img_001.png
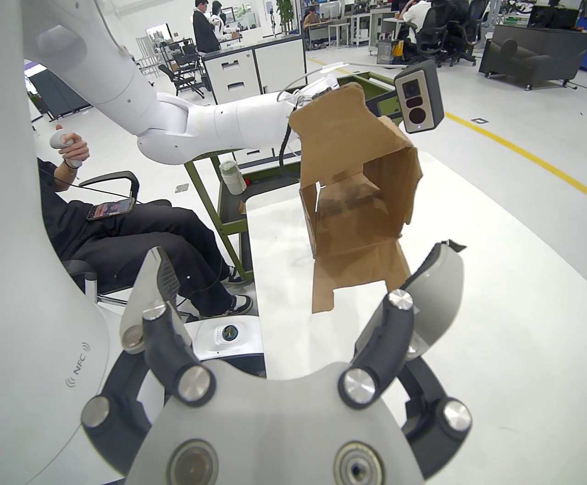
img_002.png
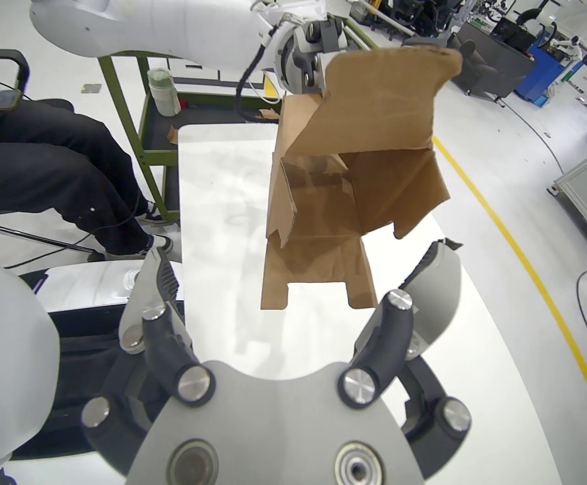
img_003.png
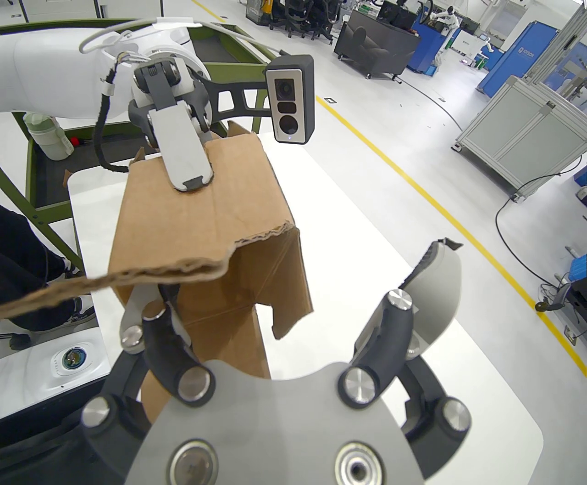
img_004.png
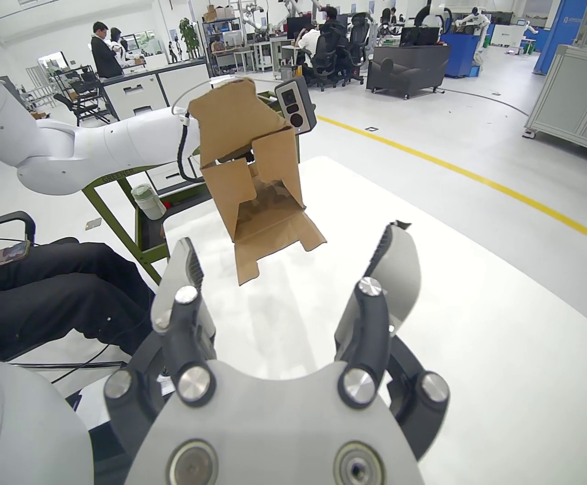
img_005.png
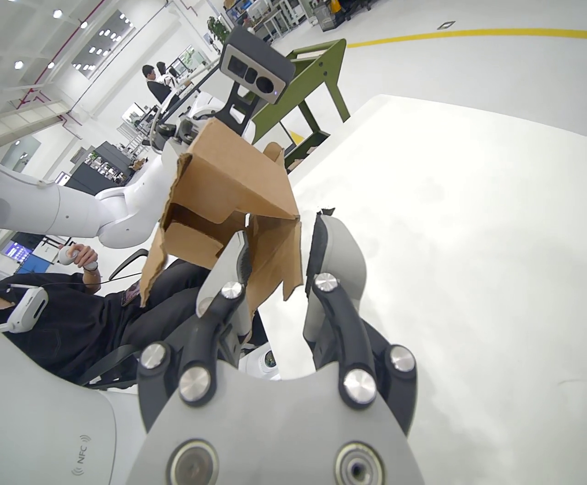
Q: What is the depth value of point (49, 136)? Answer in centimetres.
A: 466.9
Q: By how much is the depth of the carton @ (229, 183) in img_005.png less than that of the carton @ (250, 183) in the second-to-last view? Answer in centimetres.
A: 5.5
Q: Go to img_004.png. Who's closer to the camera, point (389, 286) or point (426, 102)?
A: point (389, 286)
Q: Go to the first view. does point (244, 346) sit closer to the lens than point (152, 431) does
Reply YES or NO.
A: NO
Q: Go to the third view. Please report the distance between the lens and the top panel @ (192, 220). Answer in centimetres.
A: 10.2
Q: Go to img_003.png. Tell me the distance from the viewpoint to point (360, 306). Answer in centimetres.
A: 44.0
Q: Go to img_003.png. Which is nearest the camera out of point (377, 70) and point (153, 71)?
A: point (153, 71)
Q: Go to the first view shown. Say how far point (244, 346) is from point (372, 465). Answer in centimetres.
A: 64.4
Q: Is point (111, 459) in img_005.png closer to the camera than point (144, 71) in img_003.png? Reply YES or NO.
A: NO
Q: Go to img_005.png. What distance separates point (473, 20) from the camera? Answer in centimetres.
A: 161.6
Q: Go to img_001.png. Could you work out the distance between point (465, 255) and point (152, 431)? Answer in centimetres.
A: 55.0
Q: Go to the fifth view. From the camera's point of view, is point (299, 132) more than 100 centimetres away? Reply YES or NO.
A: YES
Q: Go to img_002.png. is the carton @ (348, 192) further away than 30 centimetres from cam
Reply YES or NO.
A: NO
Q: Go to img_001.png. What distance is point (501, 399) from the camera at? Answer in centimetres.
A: 26.8
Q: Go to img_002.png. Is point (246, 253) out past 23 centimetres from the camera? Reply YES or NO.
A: YES
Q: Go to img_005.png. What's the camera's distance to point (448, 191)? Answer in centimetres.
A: 35.5
